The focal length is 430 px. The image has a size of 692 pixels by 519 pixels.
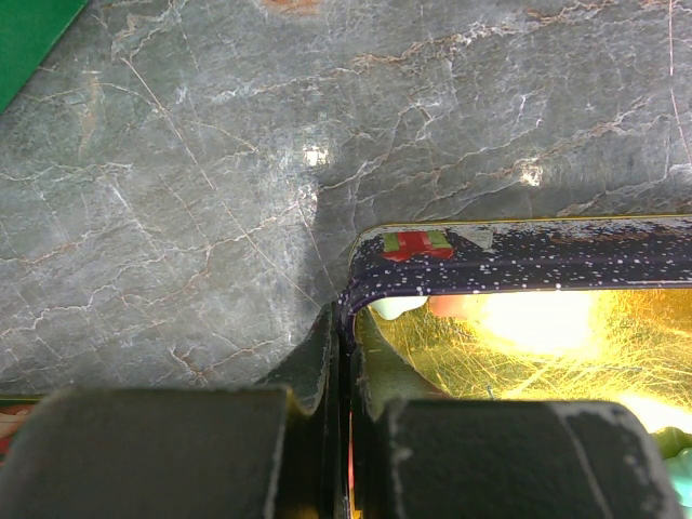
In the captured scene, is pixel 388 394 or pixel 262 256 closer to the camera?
pixel 388 394

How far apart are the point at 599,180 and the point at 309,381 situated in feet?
0.38

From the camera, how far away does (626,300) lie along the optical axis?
14.5 centimetres

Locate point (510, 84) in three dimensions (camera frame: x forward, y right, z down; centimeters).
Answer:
(12.8, 4.8, -5.4)

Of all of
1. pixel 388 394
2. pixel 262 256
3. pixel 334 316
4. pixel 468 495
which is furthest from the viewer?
pixel 262 256

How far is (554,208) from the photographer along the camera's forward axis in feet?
0.46

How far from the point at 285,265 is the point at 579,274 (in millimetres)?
95

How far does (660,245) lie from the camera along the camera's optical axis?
10.8 cm

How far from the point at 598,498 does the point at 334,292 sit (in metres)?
0.13

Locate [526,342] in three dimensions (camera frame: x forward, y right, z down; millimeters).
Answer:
(155, 64, 30)

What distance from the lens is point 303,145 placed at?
0.14 meters

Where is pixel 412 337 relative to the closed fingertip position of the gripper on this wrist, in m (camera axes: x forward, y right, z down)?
(0.008, 0.024, 0.010)

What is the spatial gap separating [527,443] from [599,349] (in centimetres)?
14.6

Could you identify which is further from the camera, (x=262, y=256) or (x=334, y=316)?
(x=262, y=256)

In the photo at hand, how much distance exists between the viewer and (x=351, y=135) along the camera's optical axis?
0.448ft

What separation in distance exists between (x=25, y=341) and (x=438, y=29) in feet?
0.64

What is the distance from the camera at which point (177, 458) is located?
30mm

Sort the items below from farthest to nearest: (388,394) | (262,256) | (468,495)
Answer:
(262,256) > (388,394) > (468,495)

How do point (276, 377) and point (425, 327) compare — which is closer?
point (276, 377)

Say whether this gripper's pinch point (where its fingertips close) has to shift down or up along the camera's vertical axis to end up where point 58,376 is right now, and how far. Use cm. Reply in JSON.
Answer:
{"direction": "down", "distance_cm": 3.1}

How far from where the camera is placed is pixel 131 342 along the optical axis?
0.17m

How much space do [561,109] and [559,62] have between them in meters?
0.01

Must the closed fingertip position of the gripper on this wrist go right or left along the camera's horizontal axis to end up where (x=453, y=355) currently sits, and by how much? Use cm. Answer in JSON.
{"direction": "right", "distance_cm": 4.0}

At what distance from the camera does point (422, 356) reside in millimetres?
159

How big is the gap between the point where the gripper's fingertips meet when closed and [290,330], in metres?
0.03

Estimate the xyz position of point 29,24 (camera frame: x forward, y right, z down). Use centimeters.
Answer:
(12.5, -9.6, -7.1)

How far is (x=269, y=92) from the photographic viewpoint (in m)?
0.13
